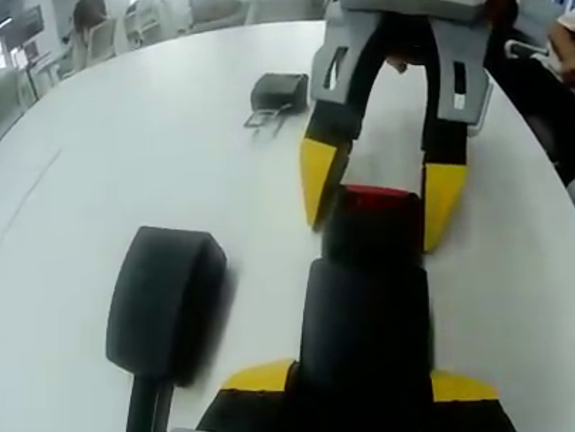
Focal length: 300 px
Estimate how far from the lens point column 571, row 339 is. 0.096 m
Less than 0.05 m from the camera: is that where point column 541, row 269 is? no
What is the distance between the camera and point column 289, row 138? 0.237 m
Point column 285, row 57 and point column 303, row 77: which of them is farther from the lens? point column 285, row 57
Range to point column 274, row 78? 0.264 m
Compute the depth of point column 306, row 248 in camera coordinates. 0.165 m
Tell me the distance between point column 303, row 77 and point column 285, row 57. 0.147 m
